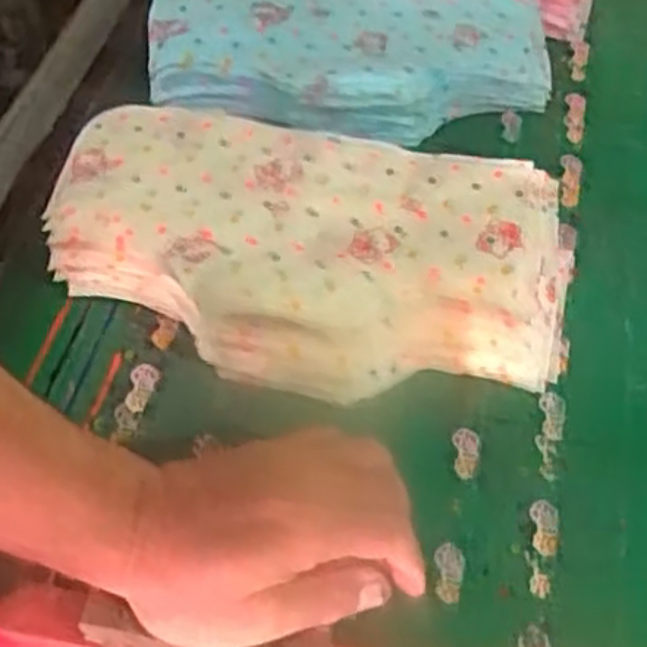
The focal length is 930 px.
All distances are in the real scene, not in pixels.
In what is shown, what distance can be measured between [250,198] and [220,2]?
251 millimetres

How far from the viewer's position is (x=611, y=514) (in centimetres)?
54.5

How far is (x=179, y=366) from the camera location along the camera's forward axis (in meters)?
0.597

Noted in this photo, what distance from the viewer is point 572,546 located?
0.536 m

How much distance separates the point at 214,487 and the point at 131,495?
3.7 cm

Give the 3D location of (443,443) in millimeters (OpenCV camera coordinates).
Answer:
(73, 73, 568)

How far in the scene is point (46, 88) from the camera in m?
0.746

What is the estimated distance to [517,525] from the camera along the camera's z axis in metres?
0.536

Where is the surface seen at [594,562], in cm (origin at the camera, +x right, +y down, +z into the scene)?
(15.4, 13.6, 52.9)

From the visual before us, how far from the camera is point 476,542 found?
53.2 centimetres

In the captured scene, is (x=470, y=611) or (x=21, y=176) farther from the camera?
(x=21, y=176)

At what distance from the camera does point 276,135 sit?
63.7cm

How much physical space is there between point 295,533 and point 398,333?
0.186 m

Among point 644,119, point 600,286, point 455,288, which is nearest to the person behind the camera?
point 455,288

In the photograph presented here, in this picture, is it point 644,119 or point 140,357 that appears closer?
point 140,357

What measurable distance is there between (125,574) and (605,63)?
644mm

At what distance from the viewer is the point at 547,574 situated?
0.523 meters

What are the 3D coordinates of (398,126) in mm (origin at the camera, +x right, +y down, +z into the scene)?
(57, -151, 711)

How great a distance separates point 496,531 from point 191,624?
0.198 metres

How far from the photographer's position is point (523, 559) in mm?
524

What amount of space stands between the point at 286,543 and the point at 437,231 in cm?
24.9

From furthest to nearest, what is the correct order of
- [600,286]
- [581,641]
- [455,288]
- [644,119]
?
[644,119] → [600,286] → [455,288] → [581,641]

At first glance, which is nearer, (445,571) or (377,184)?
(445,571)
